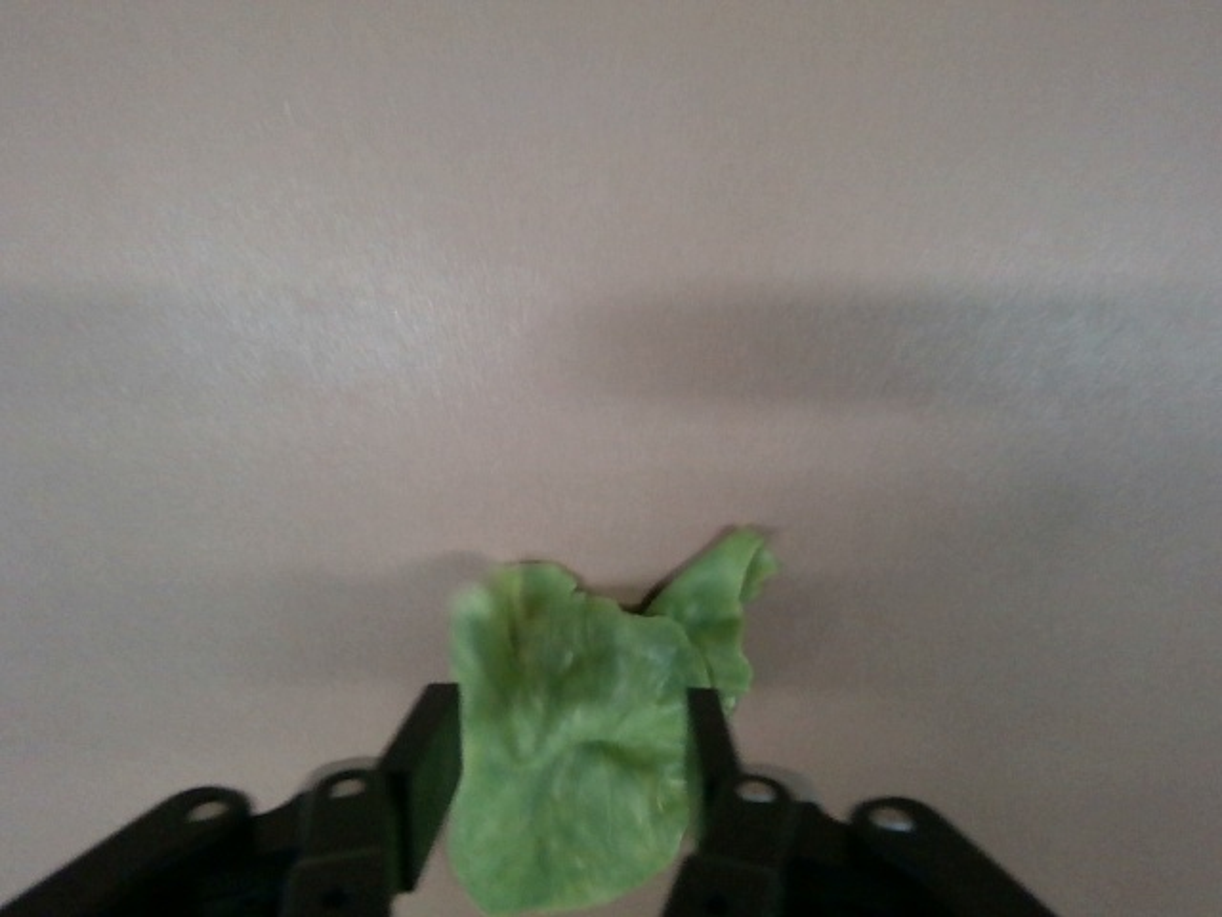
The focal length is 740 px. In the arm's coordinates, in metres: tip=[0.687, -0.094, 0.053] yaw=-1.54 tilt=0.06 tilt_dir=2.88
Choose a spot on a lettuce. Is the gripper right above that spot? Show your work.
Lettuce: at (569, 803)
Where the gripper would land: (582, 670)
Offset right in the image ≈ -0.005 m
Offset up in the image ≈ -0.042 m
Image right, in the arm's axes = (cos(yaw), sin(yaw)) = (cos(-1.54), sin(-1.54)) = (0.031, -1.000)
Image up, in the arm's axes = (-sin(yaw), cos(yaw)) = (1.000, 0.031)
Move = offset right * image right + offset up * image up = -0.005 * (0.031, -1.000) + (-0.042) * (1.000, 0.031) = (-0.042, 0.004) m
Goal = tip + move = (0.687, -0.094) + (-0.042, 0.004) = (0.645, -0.090) m
Distance to move = sqrt((-0.042)^2 + 0.004^2) = 0.042 m
Lined up (within 0.02 m)? 0.042 >= 0.02, so no
